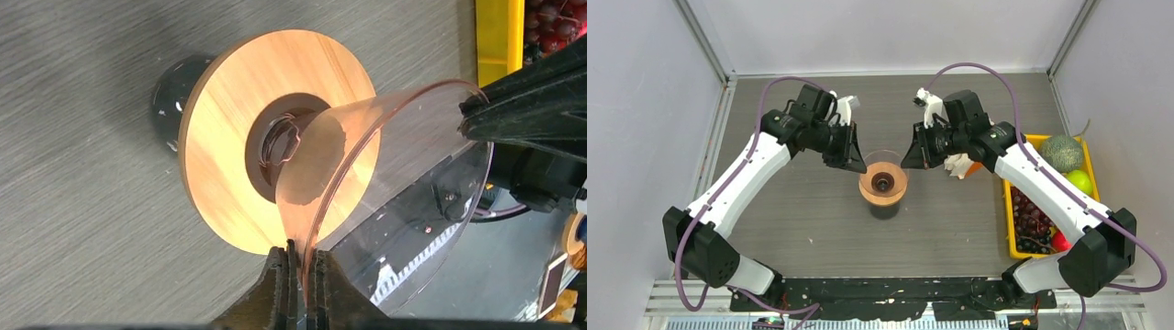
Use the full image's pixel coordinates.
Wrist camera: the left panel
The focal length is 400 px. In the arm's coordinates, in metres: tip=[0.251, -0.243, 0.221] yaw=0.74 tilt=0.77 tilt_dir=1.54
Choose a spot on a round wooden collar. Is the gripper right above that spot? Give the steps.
Round wooden collar: pixel (227, 145)
Going straight down, the gripper lands at: (232, 206)
Gap right in the picture ≈ -0.001 m
Gap up in the picture ≈ 0.031 m
Picture right, in the arm's axes = (cos(yaw), sin(yaw)) = (cos(0.74), sin(0.74)) = (0.738, 0.674)
Picture up, in the arm's axes = (-sin(yaw), cos(yaw)) = (-0.674, 0.738)
Move = gap right * picture right + gap up * picture up = -0.001 * (0.738, 0.674) + 0.031 * (-0.674, 0.738) = (-0.022, 0.022) m
Goal = tip + move = (0.251, -0.243) + (-0.022, 0.022) = (0.229, -0.221) m
Distance to move = sqrt((-0.022)^2 + 0.022^2) = 0.031 m
Lined up (within 0.02 m)? 0.031 >= 0.02, so no
